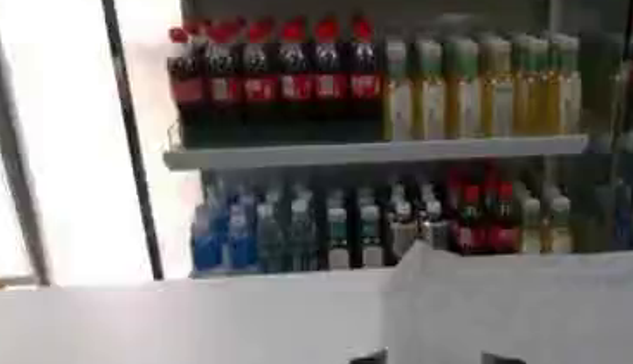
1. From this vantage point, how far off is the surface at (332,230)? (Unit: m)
Its depth is about 1.26 metres.
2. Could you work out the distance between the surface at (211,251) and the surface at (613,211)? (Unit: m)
My estimate is 0.87 metres.
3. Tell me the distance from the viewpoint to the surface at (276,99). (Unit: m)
About 1.21 metres.
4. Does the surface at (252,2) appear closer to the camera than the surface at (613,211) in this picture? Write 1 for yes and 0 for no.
0
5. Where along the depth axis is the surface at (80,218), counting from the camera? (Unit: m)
2.01 metres or so.
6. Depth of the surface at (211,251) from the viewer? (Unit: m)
Approximately 1.29 metres.
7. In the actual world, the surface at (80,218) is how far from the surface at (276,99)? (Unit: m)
It's about 1.10 metres.
